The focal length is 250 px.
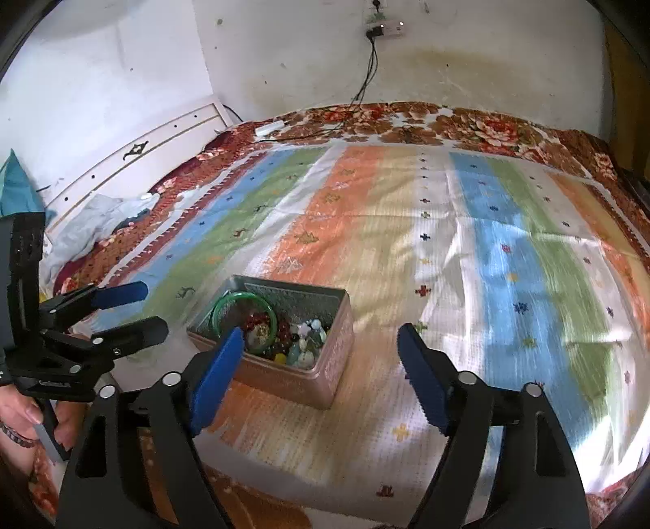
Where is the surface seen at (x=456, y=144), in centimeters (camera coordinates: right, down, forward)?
(44.5, -41.0, 67.9)

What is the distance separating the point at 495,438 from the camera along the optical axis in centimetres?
13.9

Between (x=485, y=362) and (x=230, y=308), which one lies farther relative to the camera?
(x=230, y=308)

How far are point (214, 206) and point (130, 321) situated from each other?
36.9 cm

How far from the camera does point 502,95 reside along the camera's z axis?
2.192 feet

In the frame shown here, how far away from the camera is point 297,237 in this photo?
1.387ft

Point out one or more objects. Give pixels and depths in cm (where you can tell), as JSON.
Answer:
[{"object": "bangle", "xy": [226, 301]}, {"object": "tin", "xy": [325, 366], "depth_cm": 17.7}, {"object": "headboard", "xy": [134, 163], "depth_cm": 77.0}, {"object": "striped cloth", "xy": [488, 265], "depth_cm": 30.4}]

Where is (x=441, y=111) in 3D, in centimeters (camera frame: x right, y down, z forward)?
(47.8, -63.0, 79.2)

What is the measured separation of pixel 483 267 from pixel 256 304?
310mm

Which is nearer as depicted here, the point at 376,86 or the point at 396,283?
the point at 396,283

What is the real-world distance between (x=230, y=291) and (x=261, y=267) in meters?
0.108

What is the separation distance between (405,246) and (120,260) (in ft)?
2.061

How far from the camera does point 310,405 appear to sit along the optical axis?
201mm

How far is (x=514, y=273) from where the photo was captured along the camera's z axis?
28.4 centimetres

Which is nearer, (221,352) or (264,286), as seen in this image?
(221,352)

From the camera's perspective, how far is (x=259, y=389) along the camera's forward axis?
8.76 inches

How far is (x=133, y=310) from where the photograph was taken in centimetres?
33.4

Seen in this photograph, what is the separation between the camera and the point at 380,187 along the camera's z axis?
20.07 inches
